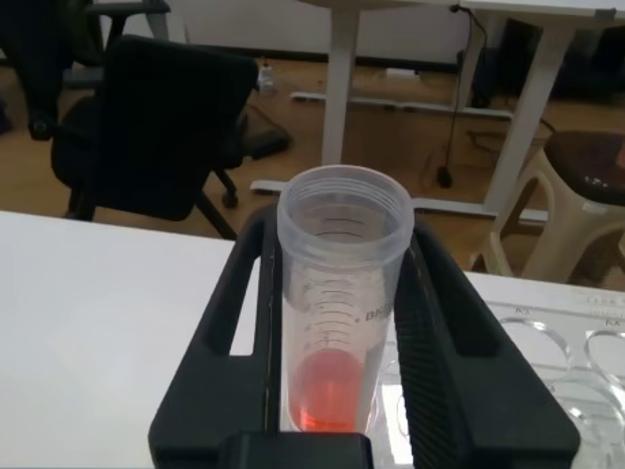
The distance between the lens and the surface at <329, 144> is 1508 millimeters.
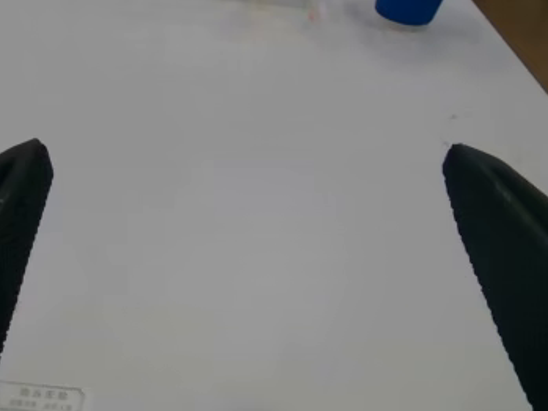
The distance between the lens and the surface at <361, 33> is 498 millimeters.
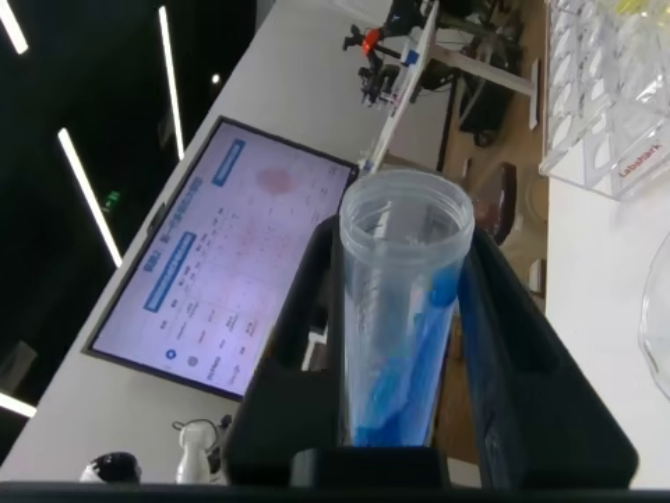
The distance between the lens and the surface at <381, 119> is 4101 millimeters.
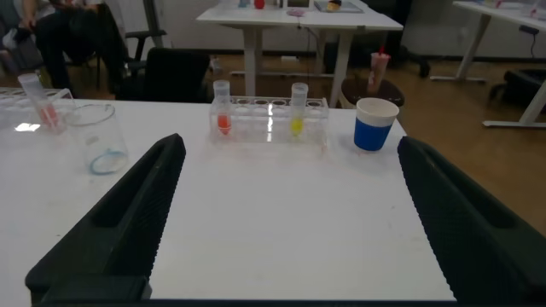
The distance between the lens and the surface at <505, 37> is 3199 millimeters.
